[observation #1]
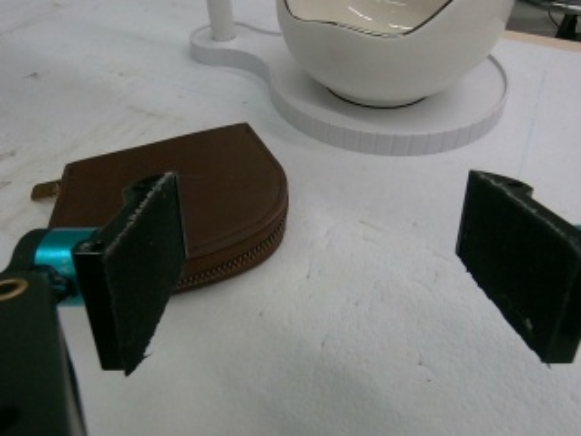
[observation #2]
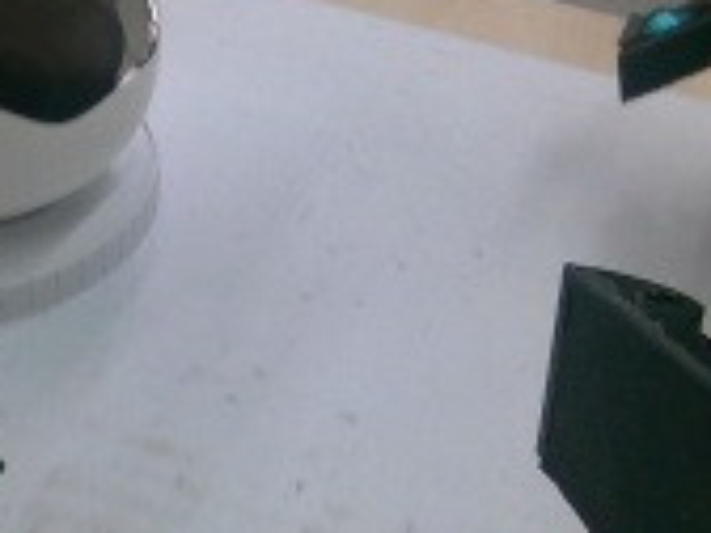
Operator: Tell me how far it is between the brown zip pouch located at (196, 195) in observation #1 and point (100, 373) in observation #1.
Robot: About 81 mm
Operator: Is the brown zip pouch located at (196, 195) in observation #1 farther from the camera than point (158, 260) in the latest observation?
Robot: No
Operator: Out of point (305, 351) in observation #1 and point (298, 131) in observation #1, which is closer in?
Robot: Point (305, 351) in observation #1
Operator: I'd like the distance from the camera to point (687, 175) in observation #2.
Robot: About 437 mm
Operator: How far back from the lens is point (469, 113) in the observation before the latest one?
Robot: About 244 mm
